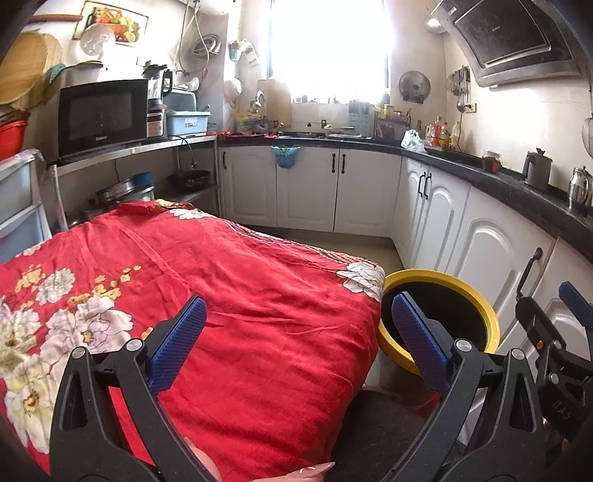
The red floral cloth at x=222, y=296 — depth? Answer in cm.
29.0 cm

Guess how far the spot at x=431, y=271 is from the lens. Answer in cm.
44.0 cm

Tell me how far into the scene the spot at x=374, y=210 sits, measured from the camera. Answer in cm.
148.5 cm

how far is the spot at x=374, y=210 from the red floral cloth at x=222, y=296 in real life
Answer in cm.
137.4 cm

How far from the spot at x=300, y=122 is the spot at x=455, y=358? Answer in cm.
205.2 cm

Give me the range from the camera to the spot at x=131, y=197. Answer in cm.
82.5 cm

